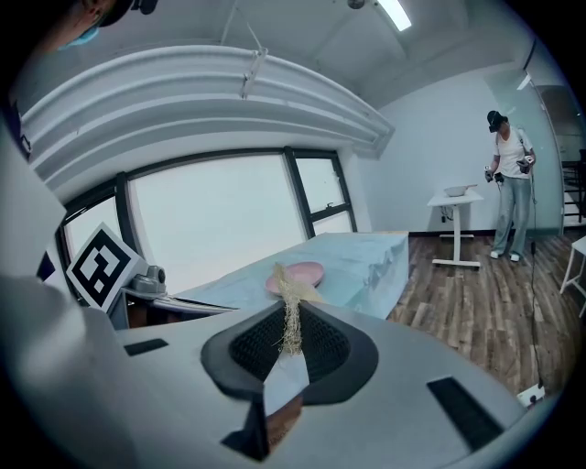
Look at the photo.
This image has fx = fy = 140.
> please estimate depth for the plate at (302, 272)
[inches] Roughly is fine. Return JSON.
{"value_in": 24}
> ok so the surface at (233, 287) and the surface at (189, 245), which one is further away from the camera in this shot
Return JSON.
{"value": "surface at (189, 245)"}
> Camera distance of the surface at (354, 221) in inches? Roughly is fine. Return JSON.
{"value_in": 81}
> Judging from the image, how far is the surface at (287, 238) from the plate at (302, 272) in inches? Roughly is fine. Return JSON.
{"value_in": 37}
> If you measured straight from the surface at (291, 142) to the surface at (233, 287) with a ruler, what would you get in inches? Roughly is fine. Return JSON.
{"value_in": 60}
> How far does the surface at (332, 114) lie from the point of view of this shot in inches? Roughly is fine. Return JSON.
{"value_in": 51}
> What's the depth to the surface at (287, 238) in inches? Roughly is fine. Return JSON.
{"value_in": 61}
